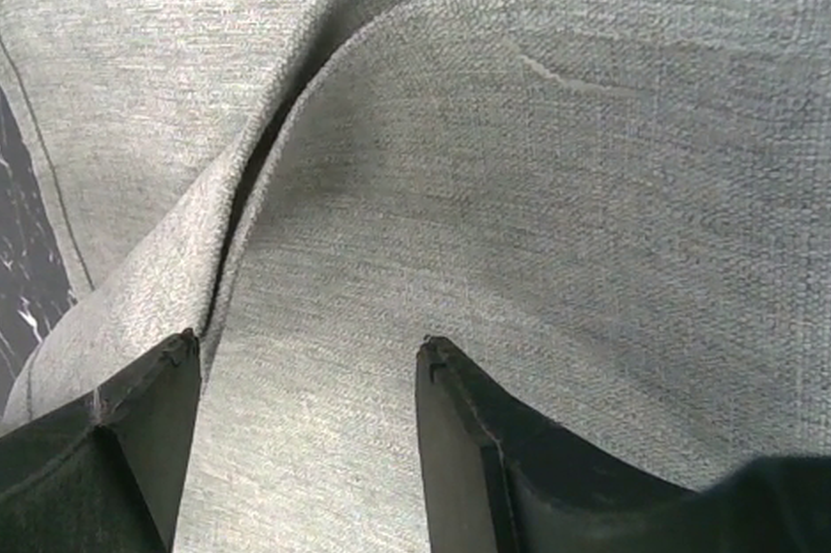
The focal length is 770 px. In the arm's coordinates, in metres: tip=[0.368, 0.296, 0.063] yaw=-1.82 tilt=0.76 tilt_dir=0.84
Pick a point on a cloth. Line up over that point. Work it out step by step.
Cloth: at (468, 85)
Going straight down, the gripper lands at: (428, 261)
Gap right in the picture ≈ 0.007 m
Gap up in the picture ≈ 0.044 m
Picture right, in the arm's axes = (cos(yaw), sin(yaw)) = (cos(-1.82), sin(-1.82)) = (-0.247, -0.969)
Picture up, in the arm's axes = (-sin(yaw), cos(yaw)) = (0.969, -0.247)
Move = gap right × picture right + gap up × picture up = 0.007 × (-0.247, -0.969) + 0.044 × (0.969, -0.247) = (0.041, -0.018) m
Goal = tip + move = (0.368, 0.296) + (0.041, -0.018) = (0.409, 0.278) m
Distance to move = √(0.041² + (-0.018)²) = 0.045 m
Lined up before the move (within 0.02 m)? 0.045 ≥ 0.02, so no
